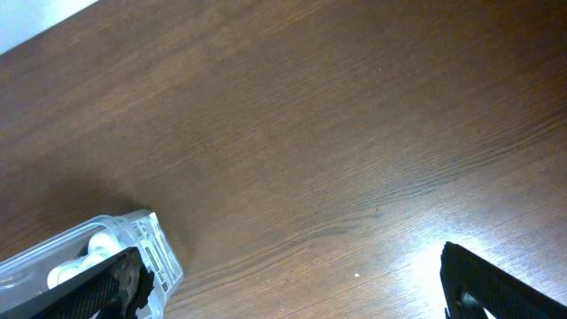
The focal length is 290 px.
Looking at this photo, what's the depth of point (20, 229)?
Options: 14cm | 40cm | 69cm | 24cm
40cm
I need the actual distance from point (20, 229) to point (164, 55), not the on-screen one.
Options: 55cm | 19cm | 32cm | 11cm
32cm
Compute the depth of point (164, 55) in camera coordinates.
Options: 38cm | 60cm
38cm
How far does the camera sit from point (534, 81)?
Options: 17cm | 36cm
36cm
Estimate depth: point (267, 54).
Options: 13cm | 22cm | 64cm | 37cm
37cm
